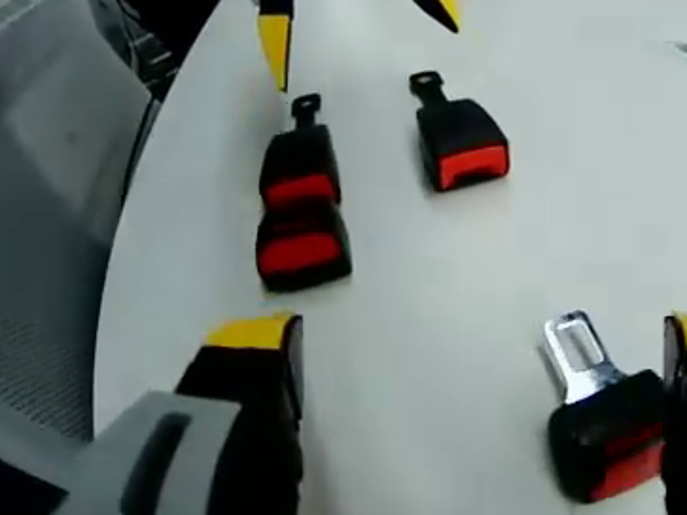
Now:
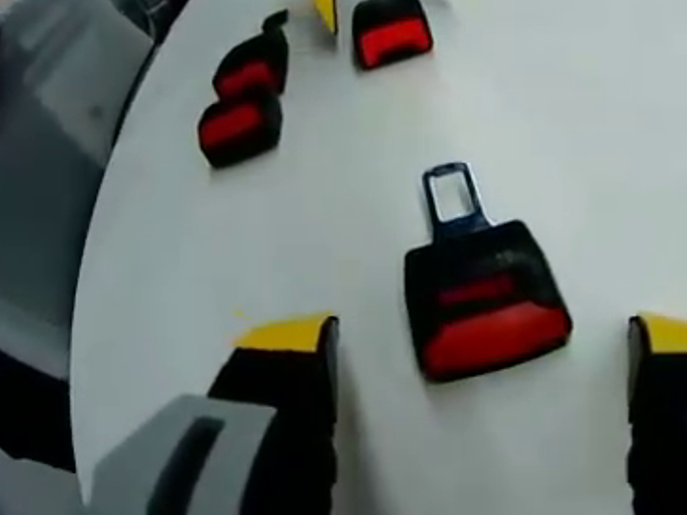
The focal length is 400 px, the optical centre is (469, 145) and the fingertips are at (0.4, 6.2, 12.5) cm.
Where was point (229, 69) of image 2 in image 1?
[278, 171]
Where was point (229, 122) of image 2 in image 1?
[298, 249]
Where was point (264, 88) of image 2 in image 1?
[324, 202]
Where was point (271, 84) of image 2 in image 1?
[330, 195]
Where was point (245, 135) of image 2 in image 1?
[317, 265]
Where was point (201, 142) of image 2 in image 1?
[259, 265]
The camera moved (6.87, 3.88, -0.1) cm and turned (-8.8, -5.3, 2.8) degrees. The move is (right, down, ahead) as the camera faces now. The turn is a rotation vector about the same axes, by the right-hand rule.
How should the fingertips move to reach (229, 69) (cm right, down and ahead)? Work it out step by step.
In image 1: (278, 171)
Lens distortion: too large to triangulate
Depth by eye ≈ 23.3 cm
Right of the camera ≈ -16.3 cm
Down from the camera ≈ -5.2 cm
Offset = (right, down, depth) − fingertips = (-16.3, -5.2, 23.3) − (0.4, 6.2, 12.5) = (-16.7, -11.4, 10.8) cm
Would closing now pinch that exact spot? no
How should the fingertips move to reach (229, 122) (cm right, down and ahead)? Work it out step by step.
In image 1: (298, 249)
Lens distortion: too large to triangulate
Depth by eye ≈ 19.8 cm
Right of the camera ≈ -13.6 cm
Down from the camera ≈ -1.3 cm
Offset = (right, down, depth) − fingertips = (-13.6, -1.3, 19.8) − (0.4, 6.2, 12.5) = (-14.0, -7.5, 7.3) cm
Would closing now pinch that exact spot? no
